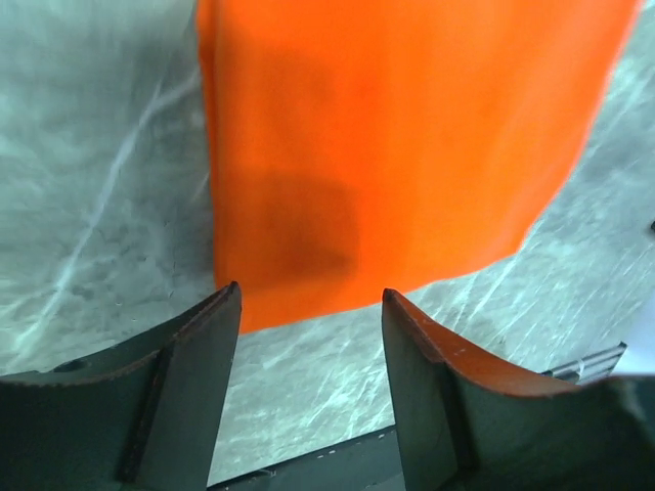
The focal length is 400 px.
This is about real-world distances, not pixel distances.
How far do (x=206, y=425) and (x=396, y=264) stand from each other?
0.127 meters

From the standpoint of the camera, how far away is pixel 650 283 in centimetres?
59.4

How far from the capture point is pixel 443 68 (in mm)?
166

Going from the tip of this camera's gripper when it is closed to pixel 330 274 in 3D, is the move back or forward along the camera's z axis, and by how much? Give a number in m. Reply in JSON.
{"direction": "forward", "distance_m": 0.042}

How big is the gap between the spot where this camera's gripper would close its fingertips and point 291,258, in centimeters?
3.1

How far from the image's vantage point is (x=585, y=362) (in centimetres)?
59.3

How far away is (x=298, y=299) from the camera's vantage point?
19.0cm

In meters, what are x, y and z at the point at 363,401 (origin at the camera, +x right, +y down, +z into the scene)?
(0.028, 0.115, 0.298)

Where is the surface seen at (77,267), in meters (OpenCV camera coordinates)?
(-0.091, 0.007, 0.146)

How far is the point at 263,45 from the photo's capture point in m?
0.133

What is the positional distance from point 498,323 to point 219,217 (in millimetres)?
297

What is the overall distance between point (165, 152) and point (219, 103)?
0.087 feet

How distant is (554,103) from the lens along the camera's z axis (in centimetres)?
21.6

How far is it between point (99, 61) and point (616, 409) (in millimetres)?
148

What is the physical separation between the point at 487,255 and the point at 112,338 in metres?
0.210

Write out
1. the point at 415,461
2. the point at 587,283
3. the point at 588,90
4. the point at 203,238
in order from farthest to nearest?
the point at 587,283 > the point at 588,90 > the point at 203,238 > the point at 415,461

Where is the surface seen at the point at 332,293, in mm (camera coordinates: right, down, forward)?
(3, 22, 200)

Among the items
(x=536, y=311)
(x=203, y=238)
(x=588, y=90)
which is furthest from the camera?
(x=536, y=311)

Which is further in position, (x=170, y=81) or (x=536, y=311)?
(x=536, y=311)

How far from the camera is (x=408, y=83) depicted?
0.161m

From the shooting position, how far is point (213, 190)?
0.526 feet

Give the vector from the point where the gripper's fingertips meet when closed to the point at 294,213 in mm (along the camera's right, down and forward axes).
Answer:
(-7, -32, 20)

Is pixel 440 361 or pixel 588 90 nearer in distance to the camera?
pixel 440 361

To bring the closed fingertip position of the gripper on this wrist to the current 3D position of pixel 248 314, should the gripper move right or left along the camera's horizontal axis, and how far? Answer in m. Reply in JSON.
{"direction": "left", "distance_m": 0.030}

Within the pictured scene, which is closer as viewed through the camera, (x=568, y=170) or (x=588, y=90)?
(x=588, y=90)

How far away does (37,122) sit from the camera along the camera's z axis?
121mm

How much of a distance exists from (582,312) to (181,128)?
510 mm
